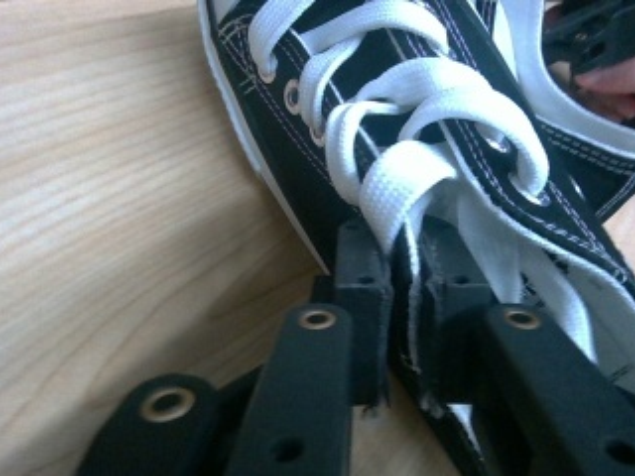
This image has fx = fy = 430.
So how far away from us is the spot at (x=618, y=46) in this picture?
It's about 22.2 centimeters away.
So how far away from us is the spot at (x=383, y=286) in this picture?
It's about 7.8 centimeters away.
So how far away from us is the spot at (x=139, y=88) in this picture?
It's about 17.3 centimeters away.
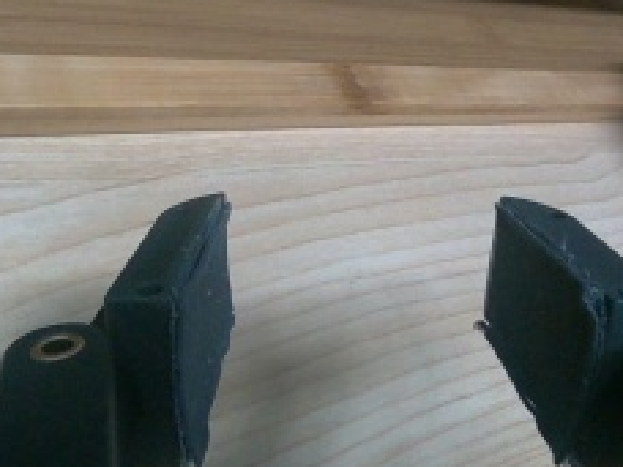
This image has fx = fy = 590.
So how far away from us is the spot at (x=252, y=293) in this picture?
It's about 14.0 centimeters away.
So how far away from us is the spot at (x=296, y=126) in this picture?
It's about 18.0 centimeters away.
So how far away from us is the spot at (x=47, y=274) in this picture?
It's about 12.6 centimeters away.
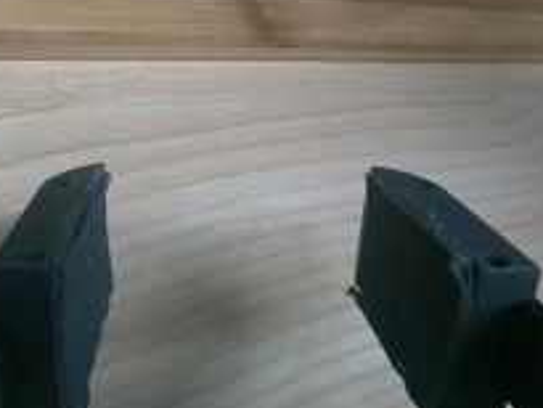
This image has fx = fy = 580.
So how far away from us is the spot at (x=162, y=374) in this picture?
It's about 10.8 centimeters away.
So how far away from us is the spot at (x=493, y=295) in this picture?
It's about 7.6 centimeters away.
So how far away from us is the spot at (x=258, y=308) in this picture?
It's about 12.6 centimeters away.
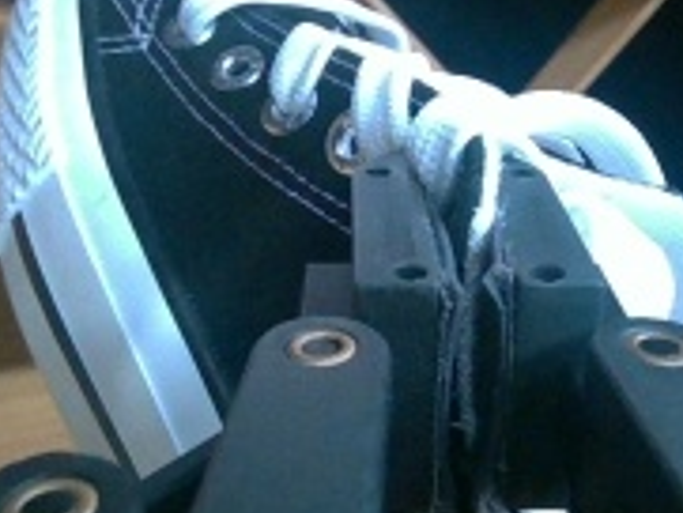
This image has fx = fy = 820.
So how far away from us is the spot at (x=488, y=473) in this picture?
It's about 8.6 centimeters away.
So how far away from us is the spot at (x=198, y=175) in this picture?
It's about 13.2 centimeters away.
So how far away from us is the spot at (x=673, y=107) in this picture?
It's about 115.7 centimeters away.
